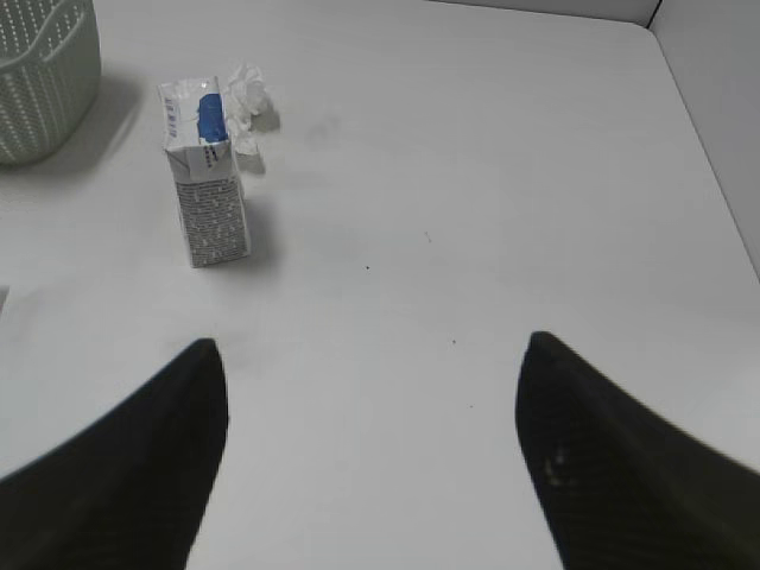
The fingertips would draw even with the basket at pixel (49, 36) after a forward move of 32.4 cm.
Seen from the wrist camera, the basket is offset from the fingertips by 21.1 cm left.
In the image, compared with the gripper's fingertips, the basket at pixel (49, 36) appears higher.
